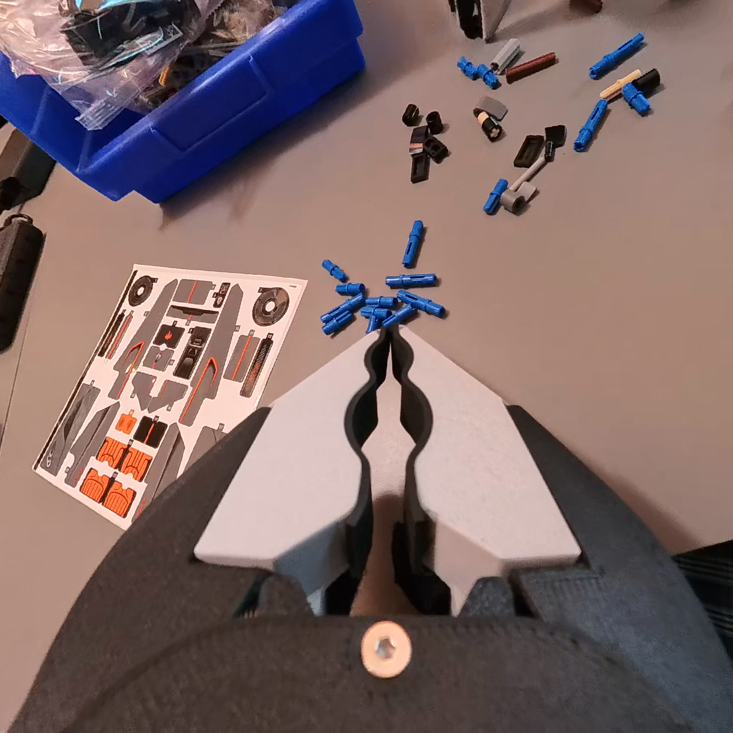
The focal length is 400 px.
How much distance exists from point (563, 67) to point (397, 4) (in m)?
0.155

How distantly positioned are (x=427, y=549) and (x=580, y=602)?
2.5 centimetres

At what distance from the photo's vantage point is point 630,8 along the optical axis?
18.7cm

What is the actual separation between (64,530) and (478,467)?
254mm

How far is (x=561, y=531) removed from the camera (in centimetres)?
6.5

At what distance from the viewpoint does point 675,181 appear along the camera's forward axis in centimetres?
14.7

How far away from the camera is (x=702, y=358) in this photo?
0.401 ft

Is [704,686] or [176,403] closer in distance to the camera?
[704,686]

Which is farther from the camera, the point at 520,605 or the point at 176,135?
the point at 176,135

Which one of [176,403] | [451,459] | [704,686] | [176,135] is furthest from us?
[176,135]

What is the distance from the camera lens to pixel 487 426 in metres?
0.088

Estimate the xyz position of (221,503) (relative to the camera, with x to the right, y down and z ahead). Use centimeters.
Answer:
(-2.6, 2.5, 7.3)

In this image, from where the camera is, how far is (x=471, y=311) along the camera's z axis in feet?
0.546

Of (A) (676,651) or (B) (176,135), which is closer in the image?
(A) (676,651)

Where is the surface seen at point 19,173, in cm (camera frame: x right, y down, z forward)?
(-35.9, -19.9, 44.5)

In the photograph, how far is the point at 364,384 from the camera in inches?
4.03

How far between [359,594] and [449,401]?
0.304ft

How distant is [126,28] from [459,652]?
319 millimetres

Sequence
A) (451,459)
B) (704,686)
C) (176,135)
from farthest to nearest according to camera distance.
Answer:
(176,135) → (451,459) → (704,686)

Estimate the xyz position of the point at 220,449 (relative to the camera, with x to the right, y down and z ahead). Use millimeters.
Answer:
(-30, 18, 85)

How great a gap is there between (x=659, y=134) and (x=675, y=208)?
0.125 ft

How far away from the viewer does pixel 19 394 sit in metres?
0.313

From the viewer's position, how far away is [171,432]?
0.222m
